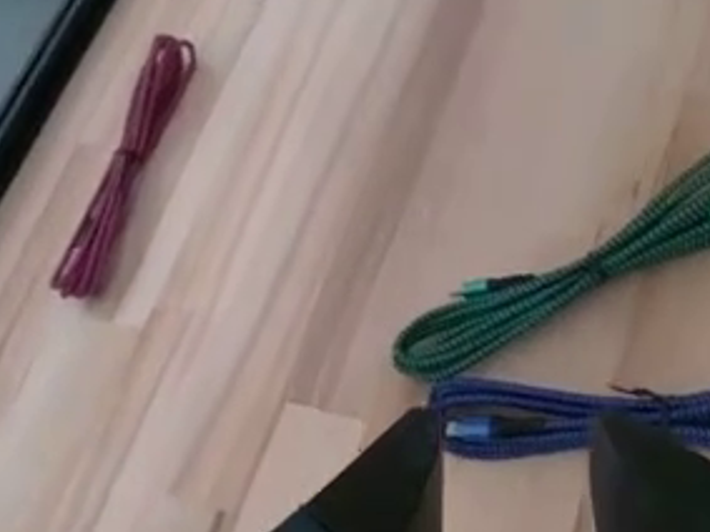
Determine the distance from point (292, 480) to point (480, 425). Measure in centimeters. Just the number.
8.8
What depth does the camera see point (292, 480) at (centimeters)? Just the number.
33.3
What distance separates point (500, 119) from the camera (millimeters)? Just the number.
375
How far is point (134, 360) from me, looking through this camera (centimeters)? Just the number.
40.5
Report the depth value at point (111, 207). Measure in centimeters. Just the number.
45.0
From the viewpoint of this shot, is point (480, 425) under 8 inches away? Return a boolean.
False
